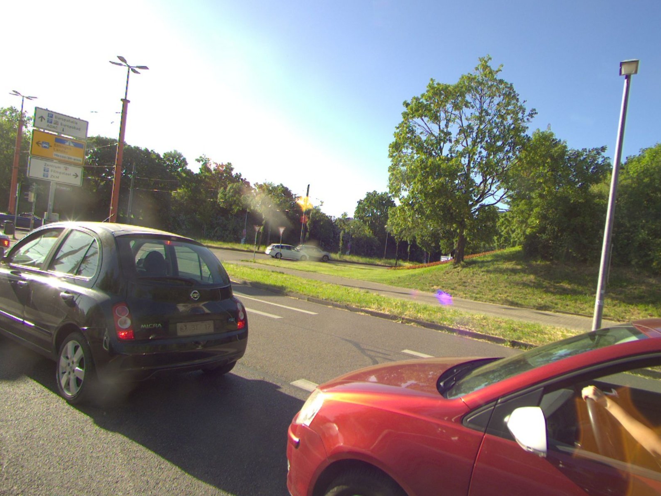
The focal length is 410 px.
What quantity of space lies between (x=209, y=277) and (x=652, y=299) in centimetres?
1722

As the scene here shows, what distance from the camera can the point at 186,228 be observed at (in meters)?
72.4

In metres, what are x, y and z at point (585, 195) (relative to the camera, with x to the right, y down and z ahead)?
(12.61, -2.51, 19.48)

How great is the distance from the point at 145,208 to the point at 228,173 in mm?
16414

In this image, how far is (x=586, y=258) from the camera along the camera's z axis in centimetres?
1919

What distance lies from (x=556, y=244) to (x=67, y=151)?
24938mm

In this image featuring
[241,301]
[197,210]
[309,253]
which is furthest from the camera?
[197,210]

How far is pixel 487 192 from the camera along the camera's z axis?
76.3ft

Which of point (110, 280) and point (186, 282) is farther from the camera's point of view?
point (186, 282)

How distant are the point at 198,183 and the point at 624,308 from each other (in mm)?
75064

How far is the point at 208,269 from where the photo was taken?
436 cm

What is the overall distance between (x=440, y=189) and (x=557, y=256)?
6.72 meters

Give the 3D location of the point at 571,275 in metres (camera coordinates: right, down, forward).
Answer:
(11.22, 1.20, 18.29)

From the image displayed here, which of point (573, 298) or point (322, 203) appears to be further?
point (322, 203)

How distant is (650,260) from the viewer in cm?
1693

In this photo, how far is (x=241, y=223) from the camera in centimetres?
7707

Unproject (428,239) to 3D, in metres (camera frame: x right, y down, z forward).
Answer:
(10.08, -0.85, 41.40)

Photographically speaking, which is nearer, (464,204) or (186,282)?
(186,282)

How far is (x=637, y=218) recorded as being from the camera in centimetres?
1832

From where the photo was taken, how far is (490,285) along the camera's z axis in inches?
753

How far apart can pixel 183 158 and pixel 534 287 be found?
231 feet

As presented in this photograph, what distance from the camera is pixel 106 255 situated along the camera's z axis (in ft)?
11.9

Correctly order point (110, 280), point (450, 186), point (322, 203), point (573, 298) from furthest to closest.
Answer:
point (322, 203) > point (450, 186) > point (573, 298) > point (110, 280)
